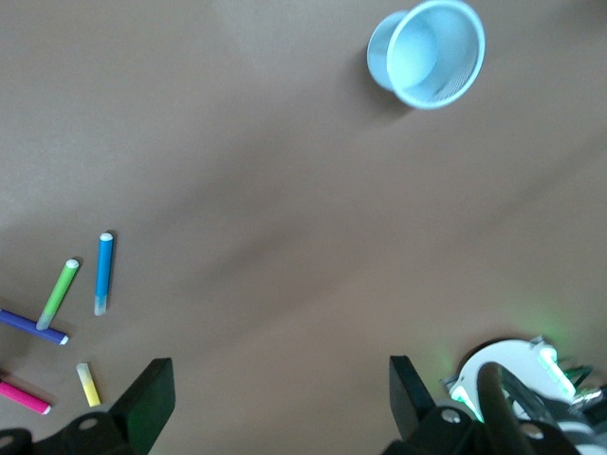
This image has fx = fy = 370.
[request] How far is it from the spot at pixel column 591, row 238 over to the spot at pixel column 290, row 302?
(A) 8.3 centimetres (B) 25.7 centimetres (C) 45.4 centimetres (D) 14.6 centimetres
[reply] C
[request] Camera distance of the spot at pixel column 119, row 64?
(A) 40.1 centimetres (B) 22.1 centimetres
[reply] A
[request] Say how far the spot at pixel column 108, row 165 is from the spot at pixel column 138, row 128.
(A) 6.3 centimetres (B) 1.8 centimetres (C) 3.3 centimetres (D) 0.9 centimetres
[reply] A
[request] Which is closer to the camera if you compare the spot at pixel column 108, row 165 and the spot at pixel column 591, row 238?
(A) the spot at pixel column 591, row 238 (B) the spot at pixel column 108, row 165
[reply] B
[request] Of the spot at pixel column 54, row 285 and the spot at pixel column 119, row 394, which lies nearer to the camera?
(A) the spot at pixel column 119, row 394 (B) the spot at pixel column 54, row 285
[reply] B
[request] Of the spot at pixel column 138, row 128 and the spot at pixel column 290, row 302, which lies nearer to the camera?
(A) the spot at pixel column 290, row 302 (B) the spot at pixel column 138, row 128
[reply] B
